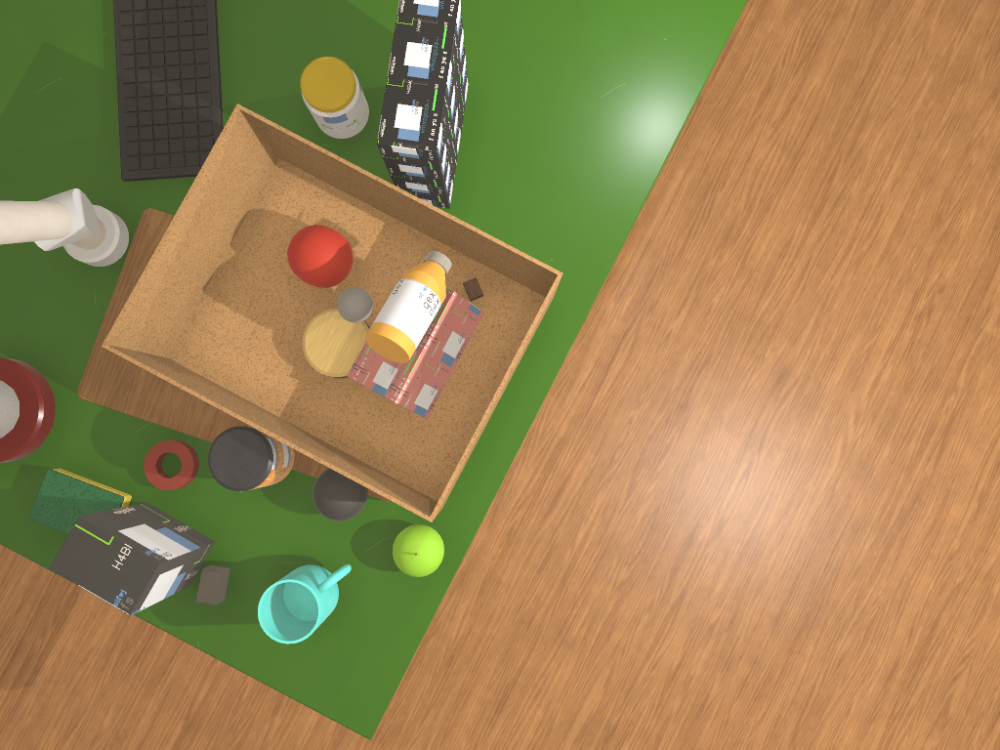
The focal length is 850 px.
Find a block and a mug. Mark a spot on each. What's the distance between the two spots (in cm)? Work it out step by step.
Block: pixel (213, 585), depth ≈ 102.7 cm
Mug: pixel (298, 604), depth ≈ 105.6 cm
Gap across the image ≈ 10.1 cm
Depth gap = 105.6 - 102.7 = 2.9 cm
Straight-line distance = sqrt(gap across the image^2 + depth gap^2) = sqrt(10.1^2 + 2.9^2) = 10.5 cm
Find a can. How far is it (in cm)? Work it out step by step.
Pixel: (248, 459)
Opposite edges: (213, 443), (282, 480)
Apparent size = sqrt((282 - 213)^2 + (480 - 443)^2) = 78 px
True size ≈ 9.5 cm
Distance = focal length * true size / apparent size = 850 * 9.5 / 78 = 103.5 cm
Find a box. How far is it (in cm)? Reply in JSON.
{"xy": [132, 556], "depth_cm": 89.2}
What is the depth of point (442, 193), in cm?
102.5
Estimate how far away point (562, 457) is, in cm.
172.8
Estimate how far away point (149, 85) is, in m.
1.086
